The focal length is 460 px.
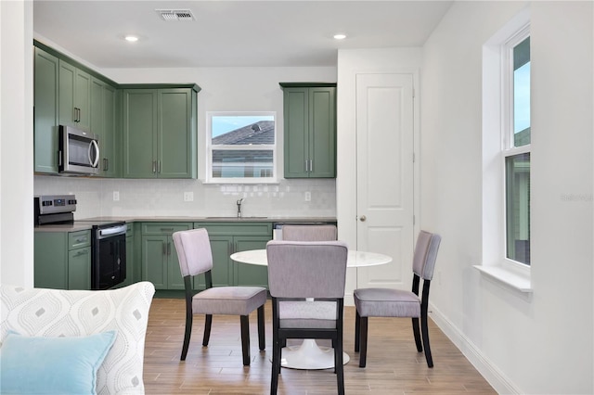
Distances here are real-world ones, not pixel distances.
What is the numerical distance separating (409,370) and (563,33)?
2197mm

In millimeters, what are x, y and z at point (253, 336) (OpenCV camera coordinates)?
(-361, 1161, 3857)

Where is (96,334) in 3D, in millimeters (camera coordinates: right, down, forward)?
(-658, 450, 1517)

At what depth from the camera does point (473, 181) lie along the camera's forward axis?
326 centimetres

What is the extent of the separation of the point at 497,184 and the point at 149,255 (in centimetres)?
376

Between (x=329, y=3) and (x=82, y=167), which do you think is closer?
(x=329, y=3)

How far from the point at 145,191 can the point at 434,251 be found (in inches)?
154

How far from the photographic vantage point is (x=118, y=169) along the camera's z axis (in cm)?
543

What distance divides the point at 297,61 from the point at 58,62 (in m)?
2.55

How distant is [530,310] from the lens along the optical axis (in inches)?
93.0

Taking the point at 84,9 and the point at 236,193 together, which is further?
the point at 236,193

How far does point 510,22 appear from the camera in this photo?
267 centimetres

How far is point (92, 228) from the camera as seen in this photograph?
425 cm

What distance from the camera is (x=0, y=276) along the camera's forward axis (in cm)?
255

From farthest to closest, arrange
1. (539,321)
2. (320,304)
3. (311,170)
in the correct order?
(311,170), (320,304), (539,321)

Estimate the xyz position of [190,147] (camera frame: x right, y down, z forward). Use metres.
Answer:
(-1.25, -0.59, 5.44)

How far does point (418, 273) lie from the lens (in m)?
3.42

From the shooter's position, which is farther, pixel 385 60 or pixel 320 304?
pixel 385 60

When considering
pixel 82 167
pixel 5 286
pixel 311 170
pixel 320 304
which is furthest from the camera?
pixel 311 170

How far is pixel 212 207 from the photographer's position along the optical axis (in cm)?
577

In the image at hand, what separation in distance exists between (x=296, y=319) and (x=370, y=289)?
35.2 inches

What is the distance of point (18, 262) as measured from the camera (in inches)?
105

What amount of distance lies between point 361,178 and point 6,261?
3.33 m
